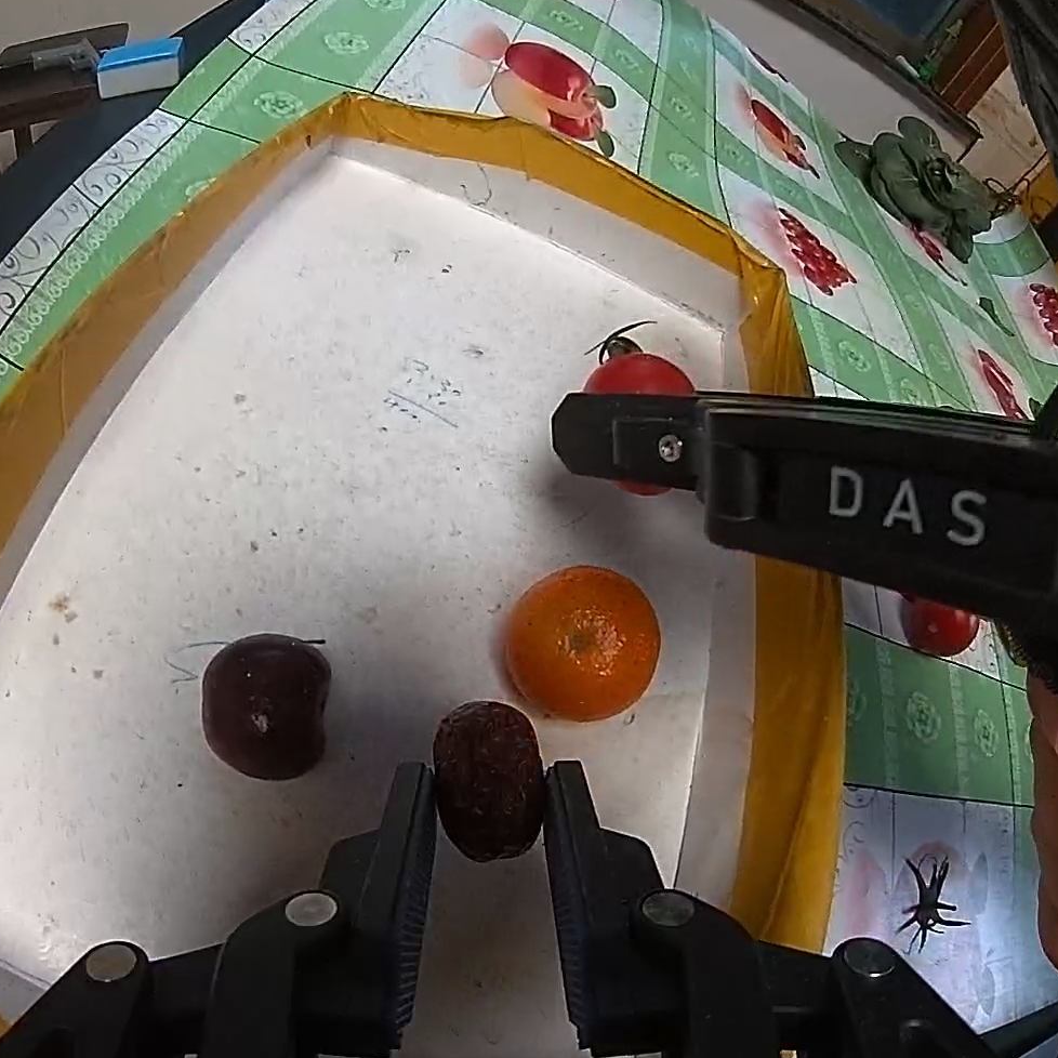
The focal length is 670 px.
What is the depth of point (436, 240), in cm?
21.5
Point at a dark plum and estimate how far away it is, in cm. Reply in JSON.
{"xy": [266, 704], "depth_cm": 12.2}
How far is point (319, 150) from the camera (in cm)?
20.3
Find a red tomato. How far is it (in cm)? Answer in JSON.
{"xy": [937, 626], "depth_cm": 20.9}
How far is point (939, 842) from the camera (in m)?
0.193
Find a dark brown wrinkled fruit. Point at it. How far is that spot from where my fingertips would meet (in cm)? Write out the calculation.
Where the fingertips would meet: at (485, 783), depth ≈ 13.1 cm
Dark brown wrinkled fruit: at (488, 794), depth ≈ 11.0 cm
Forward = object depth - fingertip depth = 11.0 - 13.1 = -2.1 cm
Right of the fingertips ≈ 0.1 cm
Down from the fingertips ≈ -0.3 cm
Total distance = √(forward² + right² + down²) = √((-2.1)² + 0.1² + (-0.3)²) = 2.1 cm
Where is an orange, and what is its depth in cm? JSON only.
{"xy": [582, 643], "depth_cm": 14.3}
